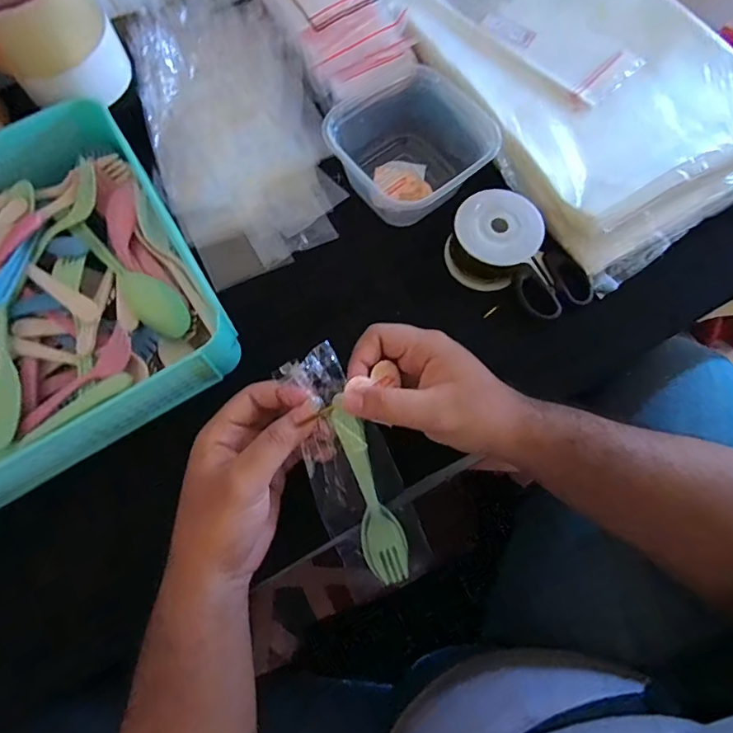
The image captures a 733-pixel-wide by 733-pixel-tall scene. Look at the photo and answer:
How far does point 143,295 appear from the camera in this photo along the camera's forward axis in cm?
35.2

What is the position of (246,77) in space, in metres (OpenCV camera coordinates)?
(-0.115, -0.277, 0.432)

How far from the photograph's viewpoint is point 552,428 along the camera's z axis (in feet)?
1.046

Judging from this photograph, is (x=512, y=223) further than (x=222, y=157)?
No

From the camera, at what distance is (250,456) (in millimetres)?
285

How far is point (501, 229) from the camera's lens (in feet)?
1.204

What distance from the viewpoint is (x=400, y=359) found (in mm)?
329

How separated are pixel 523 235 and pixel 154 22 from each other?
38.0cm

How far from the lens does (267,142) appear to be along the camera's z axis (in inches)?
16.96

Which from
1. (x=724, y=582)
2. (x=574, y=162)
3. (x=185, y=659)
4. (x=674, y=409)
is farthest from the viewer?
(x=674, y=409)

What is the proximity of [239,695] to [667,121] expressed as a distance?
21.32 inches

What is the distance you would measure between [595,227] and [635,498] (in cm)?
20.1

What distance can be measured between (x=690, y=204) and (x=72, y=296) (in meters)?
0.501

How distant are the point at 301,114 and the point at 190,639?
1.395 feet

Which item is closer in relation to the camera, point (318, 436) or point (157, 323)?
point (318, 436)

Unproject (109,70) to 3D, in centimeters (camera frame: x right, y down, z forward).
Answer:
(-21.9, -25.2, 37.7)

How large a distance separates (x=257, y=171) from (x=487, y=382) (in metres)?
0.281

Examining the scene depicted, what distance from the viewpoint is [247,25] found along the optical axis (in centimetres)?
43.1

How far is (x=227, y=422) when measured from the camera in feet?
1.023

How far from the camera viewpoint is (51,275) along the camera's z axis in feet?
1.146

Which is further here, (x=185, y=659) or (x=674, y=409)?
(x=674, y=409)

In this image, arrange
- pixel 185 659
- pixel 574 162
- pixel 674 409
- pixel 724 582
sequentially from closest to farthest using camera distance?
pixel 185 659 → pixel 724 582 → pixel 574 162 → pixel 674 409

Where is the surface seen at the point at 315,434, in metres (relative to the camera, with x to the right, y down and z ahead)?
(-0.035, 0.043, 0.319)
